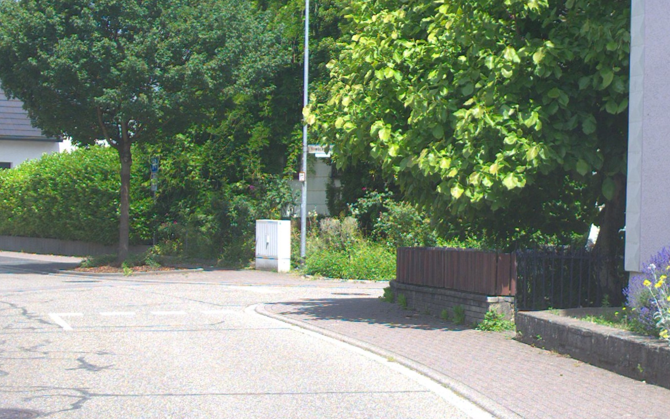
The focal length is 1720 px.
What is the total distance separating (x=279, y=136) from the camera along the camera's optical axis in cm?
4372

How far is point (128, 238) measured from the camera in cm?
4819

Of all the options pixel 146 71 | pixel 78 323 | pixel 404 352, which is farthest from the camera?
pixel 146 71

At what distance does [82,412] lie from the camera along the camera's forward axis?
520 inches

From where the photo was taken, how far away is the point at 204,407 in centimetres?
1357

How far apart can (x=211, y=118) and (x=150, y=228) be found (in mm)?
9043

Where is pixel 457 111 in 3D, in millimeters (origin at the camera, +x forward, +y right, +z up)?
(20473, 1456, 1165)

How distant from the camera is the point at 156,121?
38.3 metres

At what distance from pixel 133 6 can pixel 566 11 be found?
16531 mm

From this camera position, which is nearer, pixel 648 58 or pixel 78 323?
pixel 648 58

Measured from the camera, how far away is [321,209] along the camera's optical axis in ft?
126

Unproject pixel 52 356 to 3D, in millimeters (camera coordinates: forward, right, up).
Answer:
(18387, -3026, -1561)

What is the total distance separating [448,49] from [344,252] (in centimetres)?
1629

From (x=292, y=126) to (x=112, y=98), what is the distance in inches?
318

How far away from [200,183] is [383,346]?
26.6 meters

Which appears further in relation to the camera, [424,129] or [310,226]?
[310,226]

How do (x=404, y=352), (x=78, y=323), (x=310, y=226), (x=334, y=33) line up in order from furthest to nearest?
(x=334, y=33), (x=310, y=226), (x=78, y=323), (x=404, y=352)

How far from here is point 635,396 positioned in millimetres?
13778

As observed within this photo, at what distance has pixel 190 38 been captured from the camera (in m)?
36.3

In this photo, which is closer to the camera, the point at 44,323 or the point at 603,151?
the point at 603,151

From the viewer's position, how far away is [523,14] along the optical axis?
65.7 feet

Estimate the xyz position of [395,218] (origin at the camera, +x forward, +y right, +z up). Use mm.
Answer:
(38920, 1373, -204)

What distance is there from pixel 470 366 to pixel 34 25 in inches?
864
